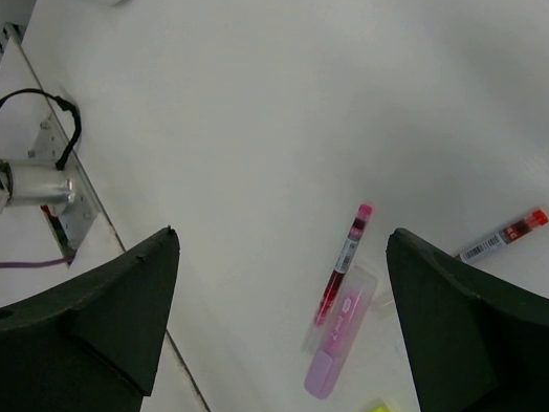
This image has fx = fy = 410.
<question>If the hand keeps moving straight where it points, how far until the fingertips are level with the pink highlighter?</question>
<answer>Roughly 5.6 cm.</answer>
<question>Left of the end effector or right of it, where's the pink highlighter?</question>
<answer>That's right.</answer>
